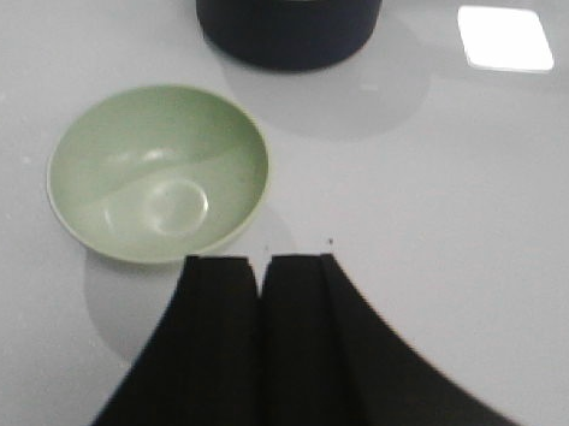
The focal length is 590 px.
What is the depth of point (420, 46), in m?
0.525
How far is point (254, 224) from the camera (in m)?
0.406
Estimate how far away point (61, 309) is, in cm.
36.1
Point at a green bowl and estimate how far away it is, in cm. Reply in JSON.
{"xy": [158, 177], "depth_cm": 42.7}
